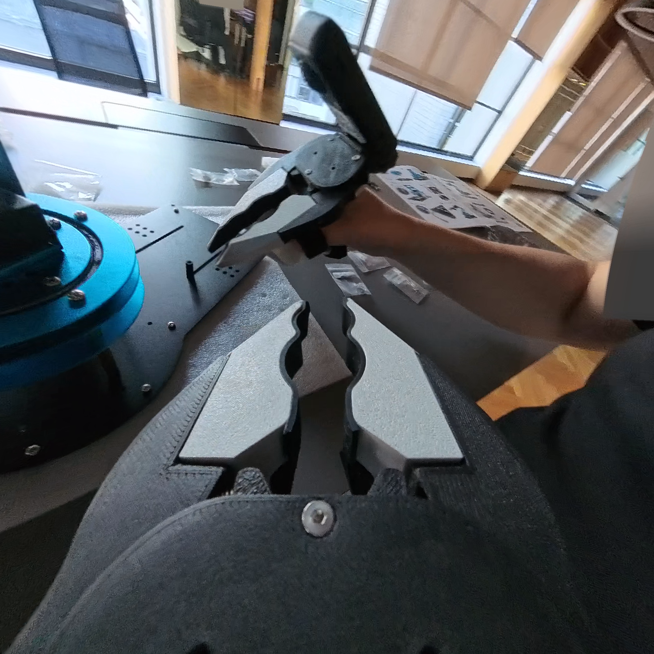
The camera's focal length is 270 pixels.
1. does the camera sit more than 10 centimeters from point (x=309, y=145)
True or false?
True
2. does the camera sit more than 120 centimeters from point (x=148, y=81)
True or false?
True
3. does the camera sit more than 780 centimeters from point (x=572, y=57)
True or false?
False
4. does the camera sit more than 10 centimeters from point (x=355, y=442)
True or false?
False
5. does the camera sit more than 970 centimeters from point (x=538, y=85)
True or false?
False
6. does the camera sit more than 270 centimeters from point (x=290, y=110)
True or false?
True
